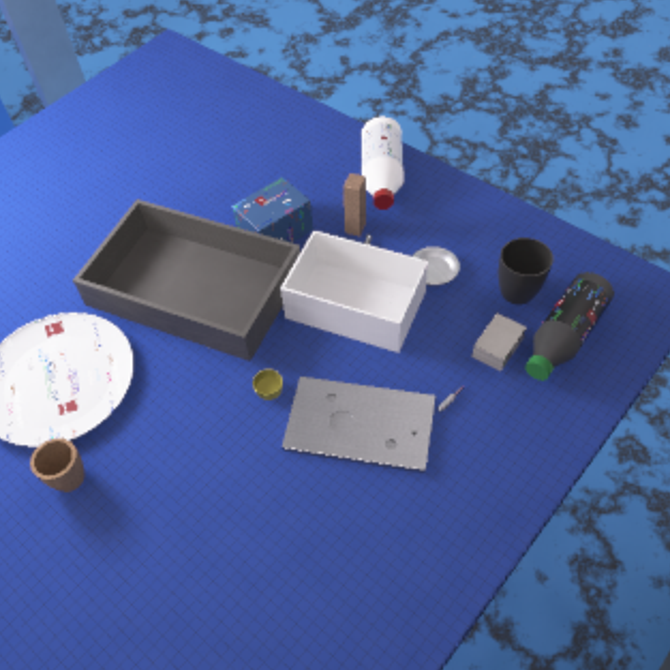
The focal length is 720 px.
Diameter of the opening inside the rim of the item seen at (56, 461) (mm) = 44 mm
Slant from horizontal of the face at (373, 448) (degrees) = 0 deg
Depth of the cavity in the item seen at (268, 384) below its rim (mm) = 14 mm
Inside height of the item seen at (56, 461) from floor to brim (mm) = 50 mm
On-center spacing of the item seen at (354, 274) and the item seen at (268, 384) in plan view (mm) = 174 mm
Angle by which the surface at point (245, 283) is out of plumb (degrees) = 90 deg
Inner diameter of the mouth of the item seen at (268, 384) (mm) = 36 mm
